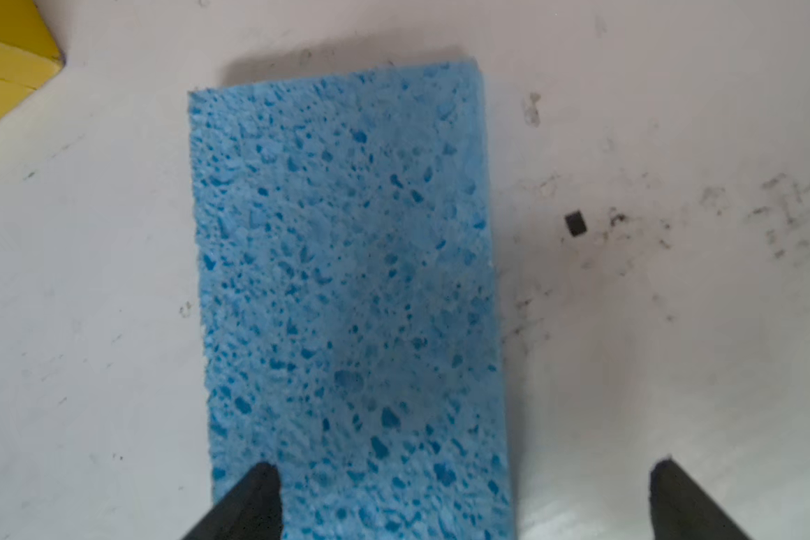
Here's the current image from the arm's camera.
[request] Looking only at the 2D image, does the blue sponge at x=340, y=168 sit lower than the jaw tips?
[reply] No.
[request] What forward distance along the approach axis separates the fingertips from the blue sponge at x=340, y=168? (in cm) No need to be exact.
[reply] About 4 cm along the axis.
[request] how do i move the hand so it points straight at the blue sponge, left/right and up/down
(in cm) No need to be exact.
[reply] Move 3 cm to the left and 5 cm up.
